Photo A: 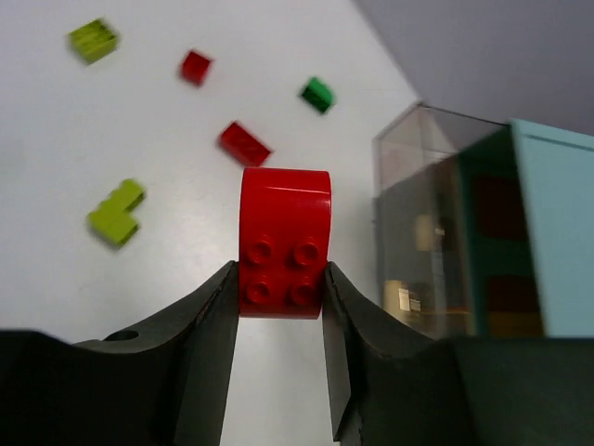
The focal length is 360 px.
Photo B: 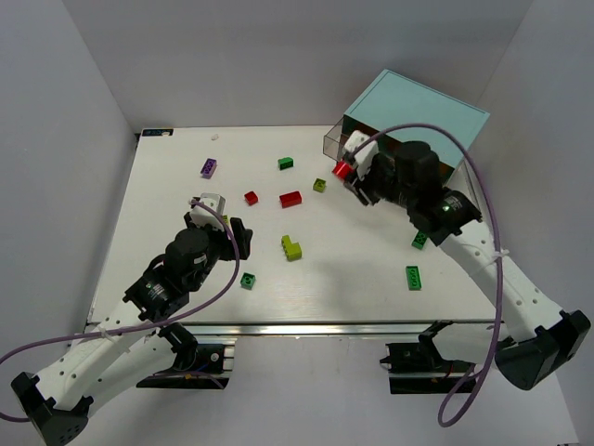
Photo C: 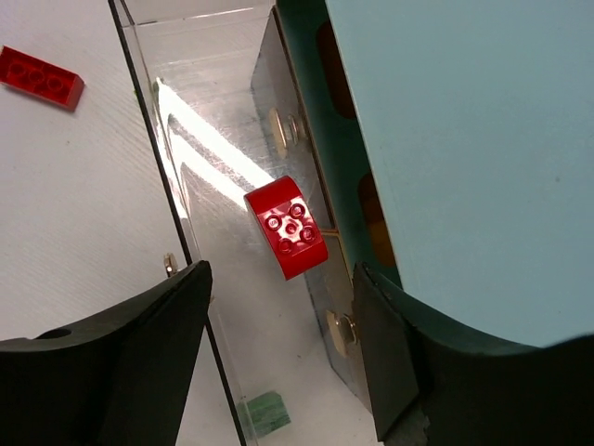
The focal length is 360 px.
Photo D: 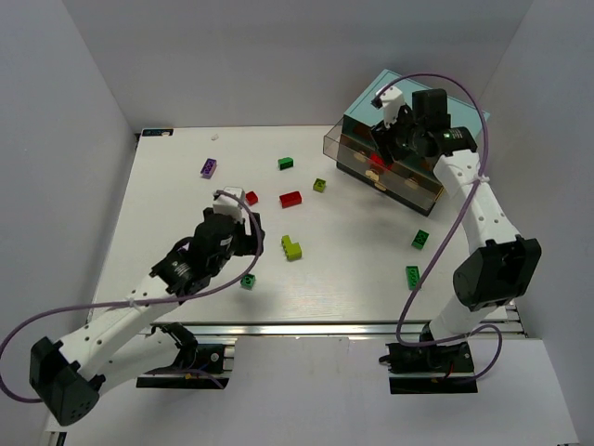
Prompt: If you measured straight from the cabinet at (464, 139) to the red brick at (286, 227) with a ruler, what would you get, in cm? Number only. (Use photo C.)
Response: 11.2

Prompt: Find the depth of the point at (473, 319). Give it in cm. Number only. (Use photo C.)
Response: 19.6

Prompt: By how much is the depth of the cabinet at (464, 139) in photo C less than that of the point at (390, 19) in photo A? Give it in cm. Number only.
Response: 38.2

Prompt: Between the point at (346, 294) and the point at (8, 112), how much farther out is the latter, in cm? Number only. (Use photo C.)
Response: 6.1

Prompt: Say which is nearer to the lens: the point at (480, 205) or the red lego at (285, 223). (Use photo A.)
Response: red lego at (285, 223)

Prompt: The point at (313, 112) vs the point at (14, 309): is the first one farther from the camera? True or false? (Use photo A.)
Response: True.

